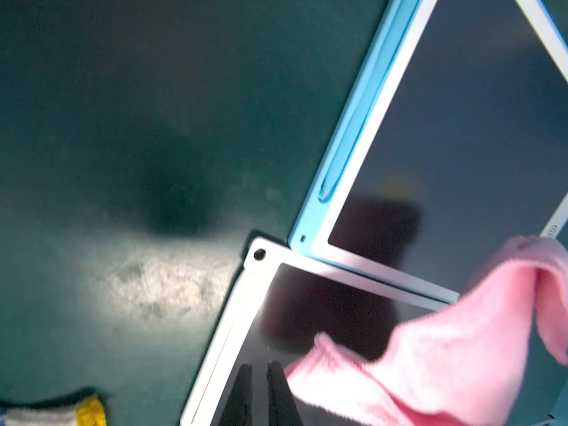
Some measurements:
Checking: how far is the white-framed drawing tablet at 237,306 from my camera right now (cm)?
Around 15.5cm.

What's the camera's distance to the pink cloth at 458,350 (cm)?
I'd say 13.3cm.

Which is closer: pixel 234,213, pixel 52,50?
Pixel 52,50 is nearer.

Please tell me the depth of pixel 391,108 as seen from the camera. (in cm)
I'd say 15.2cm.

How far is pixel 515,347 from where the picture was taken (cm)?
13.1cm from the camera.

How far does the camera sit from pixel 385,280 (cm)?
The camera is 19.9cm from pixel 385,280.

